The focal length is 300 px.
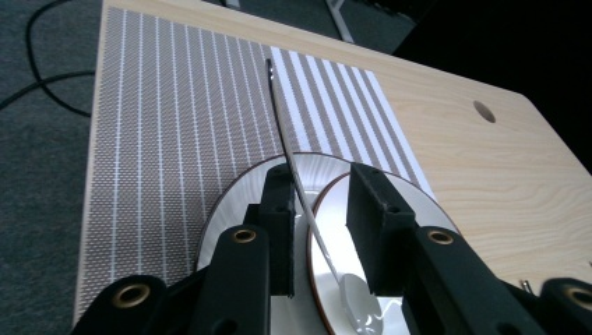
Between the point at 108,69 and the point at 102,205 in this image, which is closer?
the point at 102,205

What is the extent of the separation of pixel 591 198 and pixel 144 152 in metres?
0.684

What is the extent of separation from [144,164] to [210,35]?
16.3cm

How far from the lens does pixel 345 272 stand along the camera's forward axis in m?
0.172

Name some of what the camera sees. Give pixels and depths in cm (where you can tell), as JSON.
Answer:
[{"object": "spoon", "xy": [282, 131]}, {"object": "placemat", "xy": [159, 105], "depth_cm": 22.9}]

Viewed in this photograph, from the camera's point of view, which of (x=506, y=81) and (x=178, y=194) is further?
(x=506, y=81)

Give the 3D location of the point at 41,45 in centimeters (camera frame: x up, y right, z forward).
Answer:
(38.4, -79.9, 94.3)

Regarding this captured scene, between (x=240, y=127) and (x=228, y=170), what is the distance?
45 millimetres

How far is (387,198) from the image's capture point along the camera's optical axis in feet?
0.265

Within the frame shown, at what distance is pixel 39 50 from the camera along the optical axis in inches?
36.53

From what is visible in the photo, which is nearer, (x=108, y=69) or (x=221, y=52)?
(x=108, y=69)

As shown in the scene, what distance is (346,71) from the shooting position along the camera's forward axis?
37.6cm

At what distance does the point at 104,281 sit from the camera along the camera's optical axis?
15.6cm

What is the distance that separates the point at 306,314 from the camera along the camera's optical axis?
12.7 centimetres

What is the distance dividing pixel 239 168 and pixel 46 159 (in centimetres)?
81.4

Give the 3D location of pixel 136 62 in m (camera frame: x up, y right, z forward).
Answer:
(0.085, -0.128, 0.241)

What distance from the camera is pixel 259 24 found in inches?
13.66

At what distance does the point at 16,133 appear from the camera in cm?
77.7
